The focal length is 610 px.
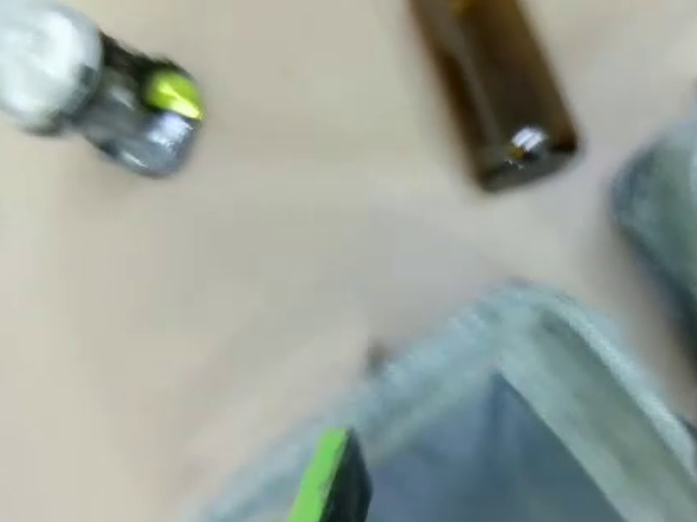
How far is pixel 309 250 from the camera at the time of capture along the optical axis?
1.068ft

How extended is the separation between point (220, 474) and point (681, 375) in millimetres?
258

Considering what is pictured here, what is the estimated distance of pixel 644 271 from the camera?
0.281 meters

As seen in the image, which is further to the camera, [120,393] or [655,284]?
[120,393]

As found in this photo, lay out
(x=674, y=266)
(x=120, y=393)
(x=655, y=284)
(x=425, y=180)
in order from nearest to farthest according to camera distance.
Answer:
(x=674, y=266)
(x=655, y=284)
(x=425, y=180)
(x=120, y=393)

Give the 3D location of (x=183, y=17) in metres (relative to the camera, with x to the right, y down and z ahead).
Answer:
(-0.107, -0.153, 0.357)

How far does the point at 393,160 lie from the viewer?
1.043 ft

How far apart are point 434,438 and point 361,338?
0.064m

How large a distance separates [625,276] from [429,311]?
0.103m

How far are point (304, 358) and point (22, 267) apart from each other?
210mm

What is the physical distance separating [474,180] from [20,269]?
29.9 cm

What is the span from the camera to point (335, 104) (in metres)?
0.328

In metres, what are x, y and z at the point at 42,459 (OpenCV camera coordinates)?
(-0.209, 0.131, 0.361)

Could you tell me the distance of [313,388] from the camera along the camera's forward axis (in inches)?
12.62

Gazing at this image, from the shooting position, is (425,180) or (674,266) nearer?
(674,266)

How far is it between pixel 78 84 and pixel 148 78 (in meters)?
0.072

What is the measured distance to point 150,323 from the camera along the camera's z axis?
0.345 meters

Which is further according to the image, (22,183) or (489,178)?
(22,183)

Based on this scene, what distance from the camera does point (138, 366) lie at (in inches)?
13.62

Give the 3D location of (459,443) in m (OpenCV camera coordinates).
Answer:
(0.055, 0.093, 0.296)

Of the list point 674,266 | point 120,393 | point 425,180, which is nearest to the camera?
point 674,266

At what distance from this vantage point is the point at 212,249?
0.339 meters

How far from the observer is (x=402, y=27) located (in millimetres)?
322
